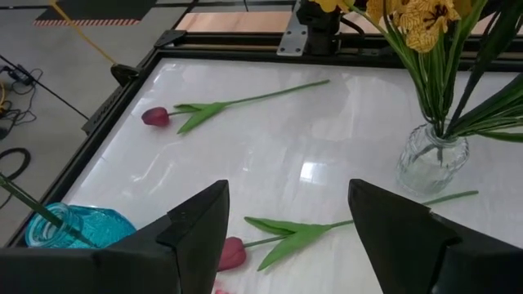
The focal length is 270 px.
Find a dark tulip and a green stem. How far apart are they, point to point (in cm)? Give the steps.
Dark tulip: pixel (233, 257), depth ≈ 31.4 cm
Green stem: pixel (469, 193), depth ≈ 32.4 cm
Offset in the image plane ≈ 30.0 cm
Depth offset = 32.4 − 31.4 = 1.0 cm
Straight-line distance = √(offset in the image plane² + depth offset²) = √(30.0² + 1.0²) = 30.0 cm
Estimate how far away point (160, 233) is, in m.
0.064
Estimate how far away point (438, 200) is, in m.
0.326
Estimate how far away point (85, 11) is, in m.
3.036
